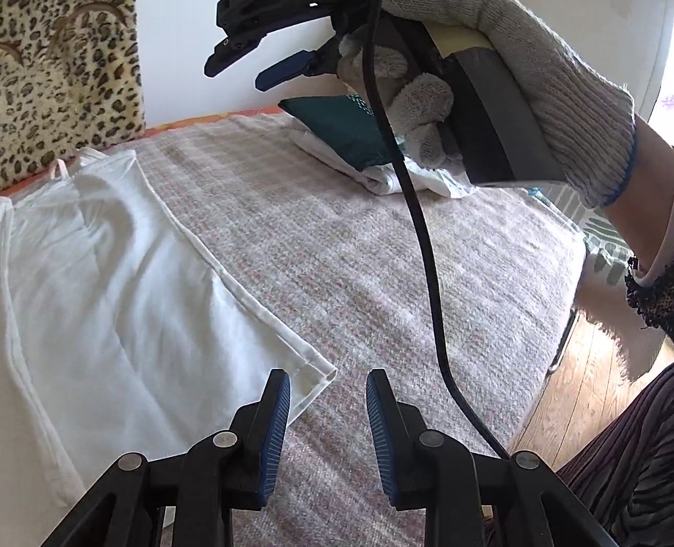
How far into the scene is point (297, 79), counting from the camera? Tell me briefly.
Its depth is about 701mm.
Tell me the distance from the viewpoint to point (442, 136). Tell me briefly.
Around 128mm.
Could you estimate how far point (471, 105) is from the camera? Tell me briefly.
The camera is 109mm from point (471, 105).
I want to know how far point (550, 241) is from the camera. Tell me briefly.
398mm from the camera.
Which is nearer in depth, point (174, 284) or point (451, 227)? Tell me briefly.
Point (174, 284), I think.
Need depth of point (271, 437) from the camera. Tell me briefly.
I'd say 80mm.
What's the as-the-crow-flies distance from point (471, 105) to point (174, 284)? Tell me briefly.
That's roughly 203mm.
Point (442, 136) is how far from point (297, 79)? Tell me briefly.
Roughly 732mm in a straight line.
